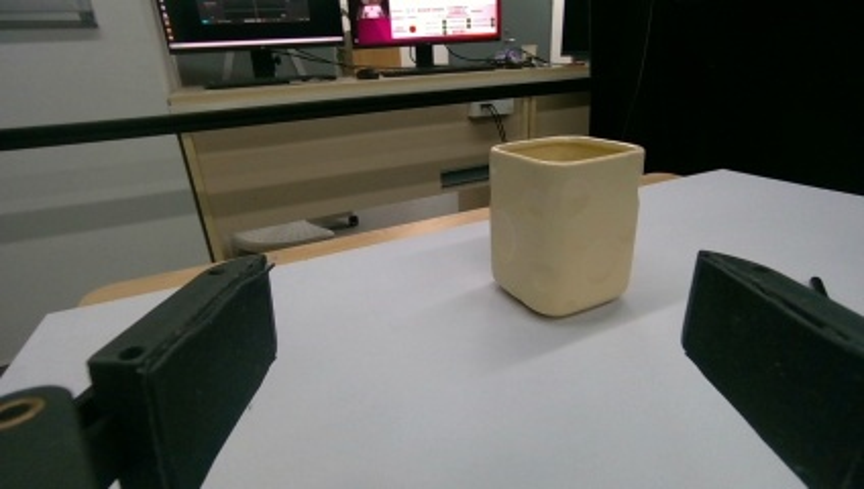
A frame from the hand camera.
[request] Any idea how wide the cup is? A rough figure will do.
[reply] Just about 95mm.
